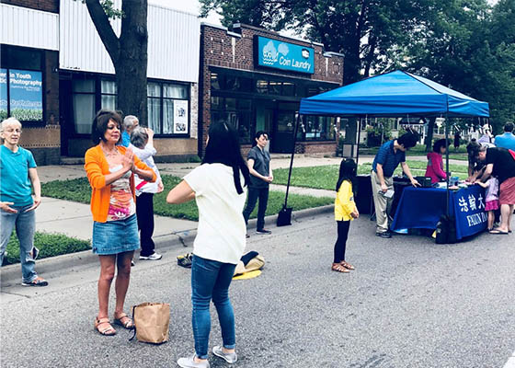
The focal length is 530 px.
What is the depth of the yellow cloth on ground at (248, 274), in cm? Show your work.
Opposite edges: (232, 279), (261, 272)
Physical size ≈ 37.3 cm
Apparent size = sqrt((261 - 232)^2 + (279 - 272)^2) = 30 px
Depth = focal length * physical size / apparent size = 530 * 37.3 / 30 = 659.0 cm
